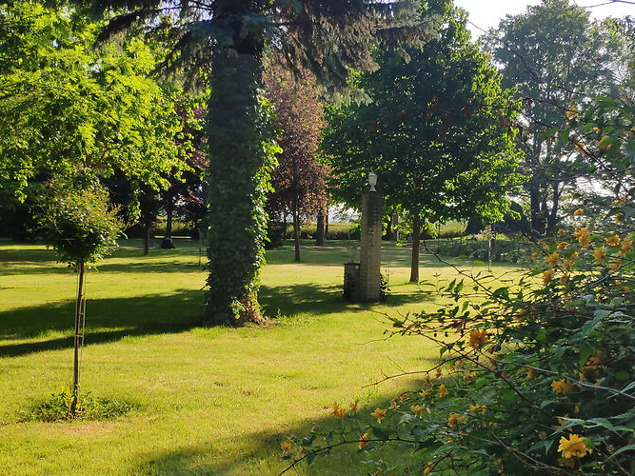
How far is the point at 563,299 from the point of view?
2341 millimetres

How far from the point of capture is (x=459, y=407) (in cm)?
232

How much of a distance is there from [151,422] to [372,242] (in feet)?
29.7

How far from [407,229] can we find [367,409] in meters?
15.0

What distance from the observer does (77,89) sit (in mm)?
10219

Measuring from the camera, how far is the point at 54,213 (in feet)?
18.3

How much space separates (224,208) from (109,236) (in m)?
4.26

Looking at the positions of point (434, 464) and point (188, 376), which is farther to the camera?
point (188, 376)

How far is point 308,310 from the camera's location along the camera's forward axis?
12.4 metres

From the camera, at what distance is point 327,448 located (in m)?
2.28

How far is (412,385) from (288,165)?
61.4ft

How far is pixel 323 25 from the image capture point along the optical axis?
32.9ft

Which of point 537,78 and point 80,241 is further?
point 80,241

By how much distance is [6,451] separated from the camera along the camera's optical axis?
14.2ft

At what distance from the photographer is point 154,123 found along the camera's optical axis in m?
14.7

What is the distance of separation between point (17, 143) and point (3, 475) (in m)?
6.58

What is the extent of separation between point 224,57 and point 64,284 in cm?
1000

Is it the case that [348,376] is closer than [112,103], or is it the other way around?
[348,376]

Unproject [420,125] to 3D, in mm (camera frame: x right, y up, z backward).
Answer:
(2988, 3289, -15765)

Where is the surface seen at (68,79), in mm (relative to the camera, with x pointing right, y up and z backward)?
(-4909, 3119, -10349)

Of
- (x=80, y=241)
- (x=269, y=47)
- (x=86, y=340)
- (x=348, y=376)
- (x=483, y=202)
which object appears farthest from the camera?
(x=483, y=202)

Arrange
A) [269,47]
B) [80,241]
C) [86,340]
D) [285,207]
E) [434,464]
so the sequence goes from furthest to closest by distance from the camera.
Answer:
1. [285,207]
2. [269,47]
3. [86,340]
4. [80,241]
5. [434,464]

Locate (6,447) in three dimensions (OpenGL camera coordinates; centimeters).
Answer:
(-262, -177, -441)
